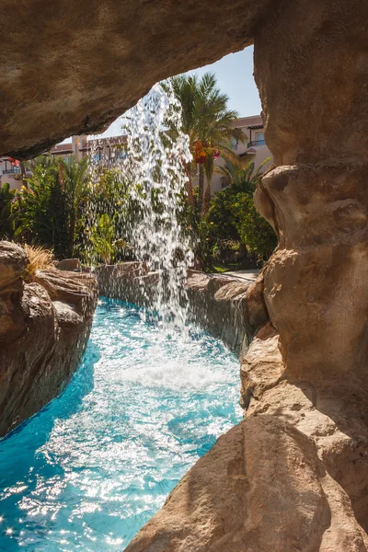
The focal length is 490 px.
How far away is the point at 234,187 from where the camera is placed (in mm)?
23766

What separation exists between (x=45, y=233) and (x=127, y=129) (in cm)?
597

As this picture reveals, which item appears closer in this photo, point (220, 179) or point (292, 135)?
point (292, 135)

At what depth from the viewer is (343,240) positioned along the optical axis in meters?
2.60

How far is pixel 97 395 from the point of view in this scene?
6.45 m

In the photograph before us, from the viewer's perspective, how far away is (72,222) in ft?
68.9

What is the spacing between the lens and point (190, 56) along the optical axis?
307cm

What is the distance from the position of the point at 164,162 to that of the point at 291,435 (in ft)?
59.8

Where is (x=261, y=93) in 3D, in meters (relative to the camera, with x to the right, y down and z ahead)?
(0.49, -1.15, 3.05)

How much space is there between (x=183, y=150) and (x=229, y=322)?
42.8 feet

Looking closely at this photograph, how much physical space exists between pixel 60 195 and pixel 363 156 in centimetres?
1953

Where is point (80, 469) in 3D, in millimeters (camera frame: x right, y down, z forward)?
(-968, 1812, 4539)

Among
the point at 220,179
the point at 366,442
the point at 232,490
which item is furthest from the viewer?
the point at 220,179

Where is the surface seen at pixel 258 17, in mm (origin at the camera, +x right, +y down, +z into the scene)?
(452, -1561, 2926)

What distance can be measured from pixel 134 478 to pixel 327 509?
119 inches

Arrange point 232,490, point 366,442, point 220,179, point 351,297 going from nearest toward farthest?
point 232,490 → point 366,442 → point 351,297 → point 220,179

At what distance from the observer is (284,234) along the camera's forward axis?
297 cm

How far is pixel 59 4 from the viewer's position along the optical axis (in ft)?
7.64

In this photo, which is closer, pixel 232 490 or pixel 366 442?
pixel 232 490

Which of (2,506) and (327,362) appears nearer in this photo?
(327,362)

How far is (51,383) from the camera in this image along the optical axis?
20.0ft

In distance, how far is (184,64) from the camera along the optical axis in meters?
3.14

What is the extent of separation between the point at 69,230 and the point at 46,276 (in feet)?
44.6
